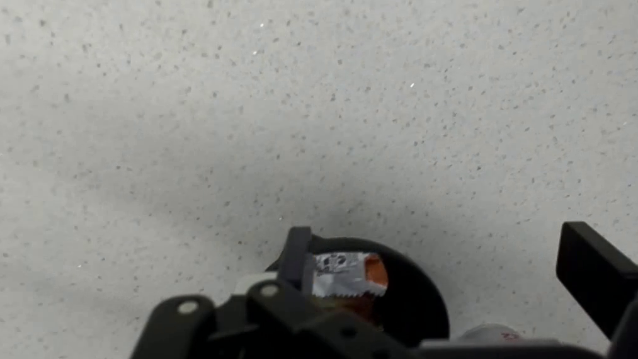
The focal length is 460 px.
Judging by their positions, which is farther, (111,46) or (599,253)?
(111,46)

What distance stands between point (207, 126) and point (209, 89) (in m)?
0.02

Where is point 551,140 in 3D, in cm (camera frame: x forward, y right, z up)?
(27.9, 14.4, 2.4)

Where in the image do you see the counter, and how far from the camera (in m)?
[383, 126], 0.268 m

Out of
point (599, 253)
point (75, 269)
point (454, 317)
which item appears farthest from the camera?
point (454, 317)

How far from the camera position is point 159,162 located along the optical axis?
0.27 meters

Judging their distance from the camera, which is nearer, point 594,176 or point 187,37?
point 187,37

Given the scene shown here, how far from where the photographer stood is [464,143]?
275 mm

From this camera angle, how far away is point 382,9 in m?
0.25

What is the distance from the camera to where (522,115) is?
0.27m

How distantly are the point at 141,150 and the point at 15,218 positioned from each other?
0.08 meters

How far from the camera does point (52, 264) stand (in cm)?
28.0

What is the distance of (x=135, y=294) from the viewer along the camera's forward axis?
290mm

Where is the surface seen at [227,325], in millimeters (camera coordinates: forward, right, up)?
(113, -22, -35)

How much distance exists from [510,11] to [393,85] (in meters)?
0.08

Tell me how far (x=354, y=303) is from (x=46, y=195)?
18.1 centimetres

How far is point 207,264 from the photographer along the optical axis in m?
0.29

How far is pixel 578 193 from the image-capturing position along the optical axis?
29.2 cm
